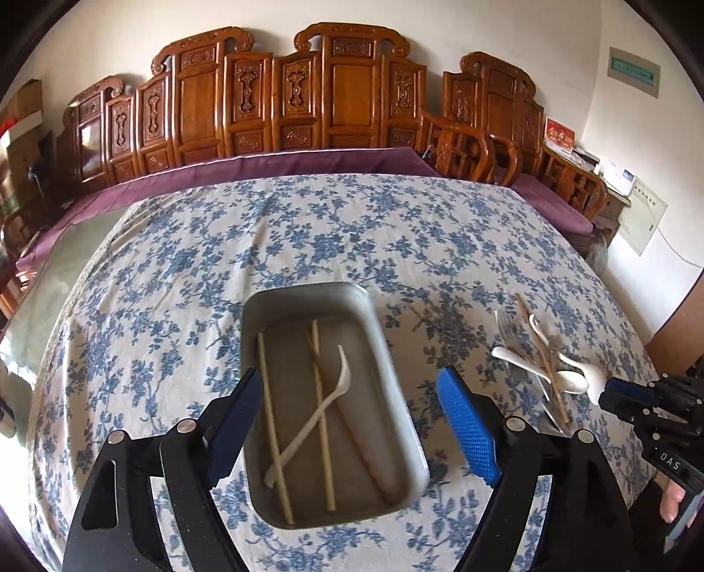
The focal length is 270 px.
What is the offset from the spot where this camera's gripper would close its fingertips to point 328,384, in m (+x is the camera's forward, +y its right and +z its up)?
(0.119, -0.021, -0.046)

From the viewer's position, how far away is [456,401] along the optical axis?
0.308 ft

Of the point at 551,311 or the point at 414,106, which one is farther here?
the point at 414,106

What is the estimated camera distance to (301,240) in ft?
1.324

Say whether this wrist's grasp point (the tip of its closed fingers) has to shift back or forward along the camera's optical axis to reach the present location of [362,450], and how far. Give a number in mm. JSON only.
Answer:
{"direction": "forward", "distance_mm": 78}

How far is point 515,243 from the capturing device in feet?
1.499

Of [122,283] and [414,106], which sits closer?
[122,283]

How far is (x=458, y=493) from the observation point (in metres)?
0.181

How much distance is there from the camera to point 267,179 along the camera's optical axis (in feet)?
1.815

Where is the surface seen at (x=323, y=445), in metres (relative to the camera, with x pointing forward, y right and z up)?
(0.209, -0.024, -0.126)

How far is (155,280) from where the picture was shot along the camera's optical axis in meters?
0.327

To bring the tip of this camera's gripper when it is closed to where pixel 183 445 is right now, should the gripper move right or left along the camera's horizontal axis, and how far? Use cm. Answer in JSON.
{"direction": "left", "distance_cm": 4.9}

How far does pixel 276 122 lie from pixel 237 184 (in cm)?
67.5

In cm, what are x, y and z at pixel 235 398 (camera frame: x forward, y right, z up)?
(8.8, -4.2, -3.6)

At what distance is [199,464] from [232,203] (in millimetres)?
519

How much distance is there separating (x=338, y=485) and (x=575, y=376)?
310 millimetres

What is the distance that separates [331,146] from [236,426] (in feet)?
4.095

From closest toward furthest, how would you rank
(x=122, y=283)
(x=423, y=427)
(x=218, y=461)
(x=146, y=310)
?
(x=218, y=461) < (x=423, y=427) < (x=146, y=310) < (x=122, y=283)

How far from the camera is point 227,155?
1013mm

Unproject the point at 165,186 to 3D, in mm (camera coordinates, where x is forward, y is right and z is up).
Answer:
(813, -735, 447)

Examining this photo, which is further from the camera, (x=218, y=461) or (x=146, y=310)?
(x=146, y=310)

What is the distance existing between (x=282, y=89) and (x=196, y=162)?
1.678 feet

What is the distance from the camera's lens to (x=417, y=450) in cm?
16.7

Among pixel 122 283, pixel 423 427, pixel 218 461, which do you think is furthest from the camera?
pixel 122 283

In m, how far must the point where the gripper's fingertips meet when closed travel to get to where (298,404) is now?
0.130

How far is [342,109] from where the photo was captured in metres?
0.989

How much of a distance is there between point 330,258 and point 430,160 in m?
0.911
